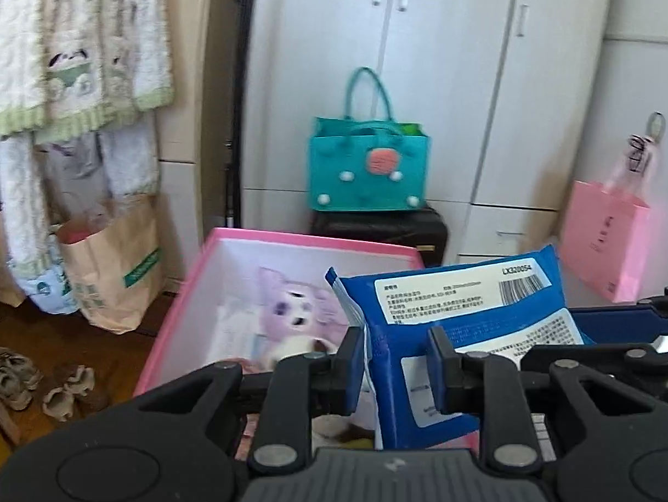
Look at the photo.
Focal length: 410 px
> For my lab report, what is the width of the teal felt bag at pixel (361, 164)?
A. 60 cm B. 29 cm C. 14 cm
B.
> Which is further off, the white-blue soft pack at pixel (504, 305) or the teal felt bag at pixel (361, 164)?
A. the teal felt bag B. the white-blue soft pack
A.
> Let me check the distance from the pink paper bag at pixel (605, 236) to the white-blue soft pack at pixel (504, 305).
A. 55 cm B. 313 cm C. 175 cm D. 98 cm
D.
